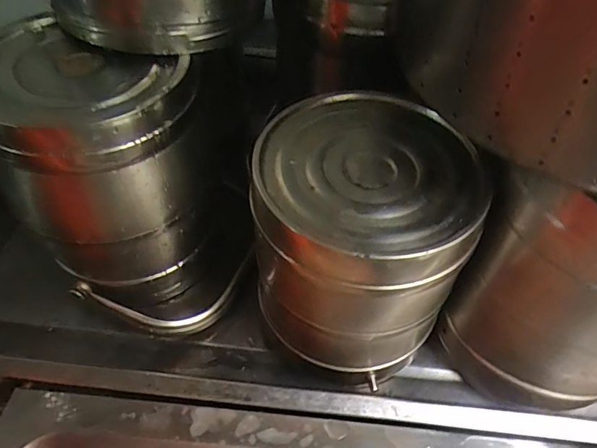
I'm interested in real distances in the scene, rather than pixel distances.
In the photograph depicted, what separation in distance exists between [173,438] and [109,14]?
0.367m

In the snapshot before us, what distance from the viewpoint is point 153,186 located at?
277 millimetres

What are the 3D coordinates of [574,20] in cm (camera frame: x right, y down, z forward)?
(11.3, -8.3, 18.3)

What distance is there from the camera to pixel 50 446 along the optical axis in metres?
0.433

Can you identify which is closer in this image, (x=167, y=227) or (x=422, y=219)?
(x=422, y=219)

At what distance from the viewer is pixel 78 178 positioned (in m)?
0.262

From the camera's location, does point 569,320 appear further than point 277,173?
Yes

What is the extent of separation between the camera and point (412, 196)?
0.778 ft

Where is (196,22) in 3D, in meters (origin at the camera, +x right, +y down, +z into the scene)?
(-0.061, -0.121, 0.271)

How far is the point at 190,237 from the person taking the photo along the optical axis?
337mm

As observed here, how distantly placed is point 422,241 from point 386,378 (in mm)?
170

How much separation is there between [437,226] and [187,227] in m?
0.180

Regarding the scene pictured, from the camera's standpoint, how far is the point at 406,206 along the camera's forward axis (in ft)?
0.760

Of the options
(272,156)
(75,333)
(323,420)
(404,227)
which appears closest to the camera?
(404,227)

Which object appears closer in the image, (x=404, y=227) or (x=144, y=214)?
(x=404, y=227)

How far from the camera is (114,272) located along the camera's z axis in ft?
1.085

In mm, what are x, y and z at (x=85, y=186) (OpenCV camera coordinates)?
(-125, -22, 268)

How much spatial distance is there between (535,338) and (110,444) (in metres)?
0.387

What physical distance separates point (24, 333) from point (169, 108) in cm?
23.5

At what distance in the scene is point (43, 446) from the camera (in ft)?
1.417

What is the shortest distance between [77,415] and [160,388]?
0.739 feet

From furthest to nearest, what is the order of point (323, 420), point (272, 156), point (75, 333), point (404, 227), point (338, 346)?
1. point (323, 420)
2. point (75, 333)
3. point (338, 346)
4. point (272, 156)
5. point (404, 227)

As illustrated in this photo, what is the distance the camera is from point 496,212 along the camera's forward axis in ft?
0.802
